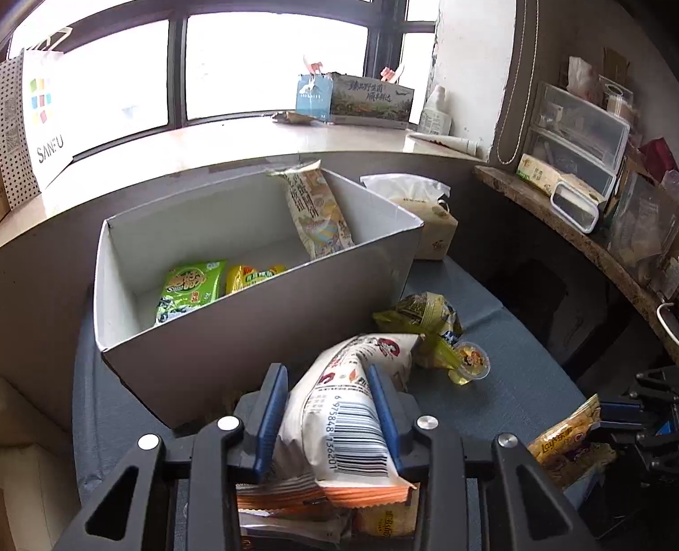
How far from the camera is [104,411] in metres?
0.171

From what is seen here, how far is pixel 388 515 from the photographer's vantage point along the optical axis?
0.138m

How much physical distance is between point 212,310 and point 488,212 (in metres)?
0.866

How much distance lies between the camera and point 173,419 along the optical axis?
17.4cm

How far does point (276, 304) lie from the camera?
7.31 inches

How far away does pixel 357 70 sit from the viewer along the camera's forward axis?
86.3 centimetres

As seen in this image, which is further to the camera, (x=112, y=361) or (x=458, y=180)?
(x=458, y=180)

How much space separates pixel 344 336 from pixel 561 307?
1.245m

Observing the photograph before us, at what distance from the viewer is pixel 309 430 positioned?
82 mm

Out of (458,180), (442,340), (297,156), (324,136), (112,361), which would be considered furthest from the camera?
(458,180)

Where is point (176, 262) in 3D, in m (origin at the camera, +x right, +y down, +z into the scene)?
(-0.208, -0.021, 0.309)

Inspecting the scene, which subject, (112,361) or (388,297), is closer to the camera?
(112,361)

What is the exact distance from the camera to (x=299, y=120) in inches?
24.91

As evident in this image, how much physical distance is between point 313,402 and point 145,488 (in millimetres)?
67

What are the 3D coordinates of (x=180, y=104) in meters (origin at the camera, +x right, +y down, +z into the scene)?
(-0.475, -0.541, 0.620)

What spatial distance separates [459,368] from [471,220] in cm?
64.3

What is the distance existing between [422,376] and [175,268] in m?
0.312

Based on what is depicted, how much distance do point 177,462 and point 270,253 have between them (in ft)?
1.113

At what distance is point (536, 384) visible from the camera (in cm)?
26.0

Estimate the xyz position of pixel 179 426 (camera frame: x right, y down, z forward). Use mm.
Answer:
(-140, 130, 184)

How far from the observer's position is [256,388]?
22.8 cm

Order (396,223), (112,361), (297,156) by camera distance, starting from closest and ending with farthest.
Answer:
(112,361)
(396,223)
(297,156)
